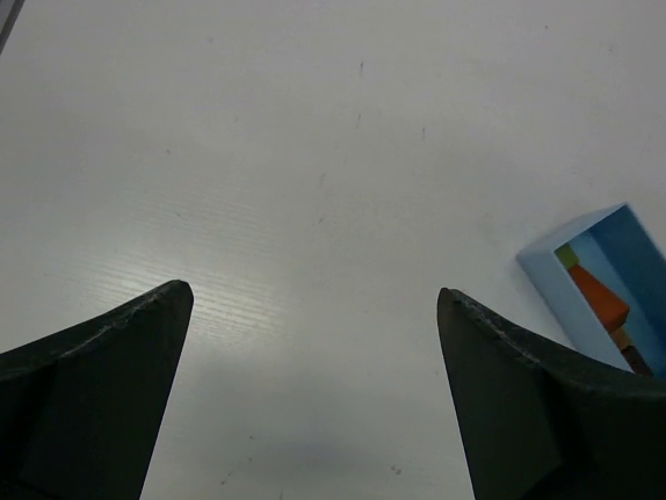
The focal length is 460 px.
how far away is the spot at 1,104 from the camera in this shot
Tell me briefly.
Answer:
Estimated at 0.354m.
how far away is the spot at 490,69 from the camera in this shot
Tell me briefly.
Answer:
Estimated at 0.463m.
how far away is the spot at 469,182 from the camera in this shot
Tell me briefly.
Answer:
Estimated at 0.429m.
